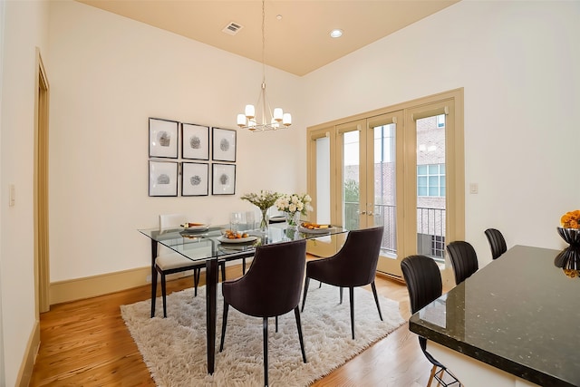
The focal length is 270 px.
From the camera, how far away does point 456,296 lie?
1.03 m

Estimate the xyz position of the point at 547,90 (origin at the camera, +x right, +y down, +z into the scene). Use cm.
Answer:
(239, -96, 252)

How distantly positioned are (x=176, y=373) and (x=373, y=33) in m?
4.36

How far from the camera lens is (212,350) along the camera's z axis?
1.84m

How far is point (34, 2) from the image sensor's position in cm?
204

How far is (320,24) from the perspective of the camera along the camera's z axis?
11.4 ft

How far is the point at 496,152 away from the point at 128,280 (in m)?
4.45

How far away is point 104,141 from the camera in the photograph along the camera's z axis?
322 centimetres

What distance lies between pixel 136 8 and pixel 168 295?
337cm

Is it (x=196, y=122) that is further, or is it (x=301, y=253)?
(x=196, y=122)

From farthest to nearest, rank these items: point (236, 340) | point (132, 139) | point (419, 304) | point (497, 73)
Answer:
point (132, 139) → point (497, 73) → point (236, 340) → point (419, 304)

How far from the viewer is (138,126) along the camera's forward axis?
3.43 metres

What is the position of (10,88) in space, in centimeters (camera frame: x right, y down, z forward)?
(-150, -56, 146)

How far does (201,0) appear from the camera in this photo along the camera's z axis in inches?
120

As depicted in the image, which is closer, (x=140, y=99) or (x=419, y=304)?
(x=419, y=304)

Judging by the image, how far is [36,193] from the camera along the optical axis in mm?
2293

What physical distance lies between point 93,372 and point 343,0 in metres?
4.09

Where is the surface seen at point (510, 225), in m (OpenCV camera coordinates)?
(2.22, 0.32, 2.74)

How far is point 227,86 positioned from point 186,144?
3.86ft

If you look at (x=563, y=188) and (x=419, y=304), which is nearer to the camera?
(x=419, y=304)

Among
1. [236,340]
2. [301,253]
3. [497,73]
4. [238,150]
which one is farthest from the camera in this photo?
[238,150]

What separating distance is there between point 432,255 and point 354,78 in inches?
111

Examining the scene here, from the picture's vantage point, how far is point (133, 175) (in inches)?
134
